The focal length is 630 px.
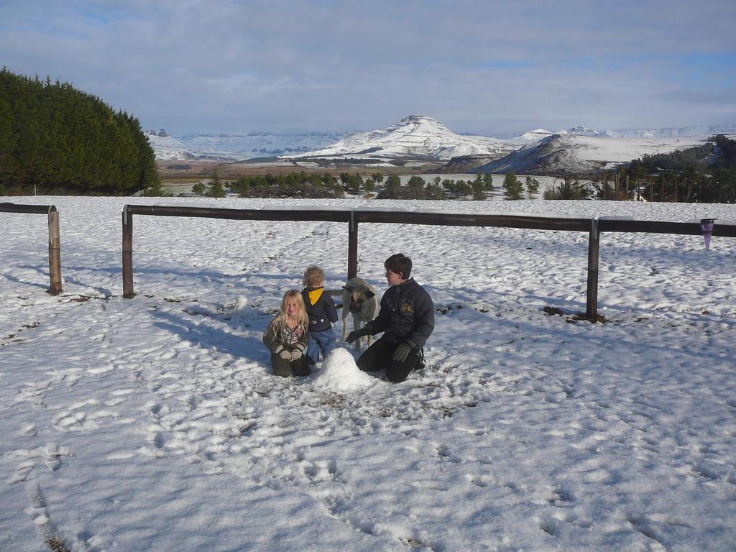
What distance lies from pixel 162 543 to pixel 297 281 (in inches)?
275

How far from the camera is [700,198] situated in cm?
4322

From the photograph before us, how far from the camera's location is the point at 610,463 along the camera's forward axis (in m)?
4.04

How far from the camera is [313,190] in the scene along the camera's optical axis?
37.7m

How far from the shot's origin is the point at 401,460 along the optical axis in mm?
4113

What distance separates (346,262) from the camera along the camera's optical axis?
12.3 metres

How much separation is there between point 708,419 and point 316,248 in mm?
9924

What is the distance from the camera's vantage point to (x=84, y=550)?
318 centimetres

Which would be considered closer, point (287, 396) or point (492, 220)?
point (287, 396)

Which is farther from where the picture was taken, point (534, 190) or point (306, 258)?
point (534, 190)

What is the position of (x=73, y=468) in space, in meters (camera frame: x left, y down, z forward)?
(1.86, 1.22, 4.00)

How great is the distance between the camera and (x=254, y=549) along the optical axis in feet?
10.4

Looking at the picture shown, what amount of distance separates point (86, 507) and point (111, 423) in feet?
4.06

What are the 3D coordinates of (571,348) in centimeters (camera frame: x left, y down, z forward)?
(-211, 75, 655)

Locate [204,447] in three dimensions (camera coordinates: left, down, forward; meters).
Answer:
(1.12, 1.18, 4.35)

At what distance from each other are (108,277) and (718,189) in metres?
43.3

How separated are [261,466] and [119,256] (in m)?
10.0

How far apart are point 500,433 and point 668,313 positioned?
445cm

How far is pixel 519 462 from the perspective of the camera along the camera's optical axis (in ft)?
13.4

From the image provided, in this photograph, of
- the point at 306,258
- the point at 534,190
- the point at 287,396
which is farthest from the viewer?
the point at 534,190

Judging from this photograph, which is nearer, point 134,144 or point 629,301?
point 629,301

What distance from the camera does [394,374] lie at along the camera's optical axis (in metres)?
5.59

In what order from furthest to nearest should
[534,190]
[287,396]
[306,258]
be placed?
[534,190] → [306,258] → [287,396]
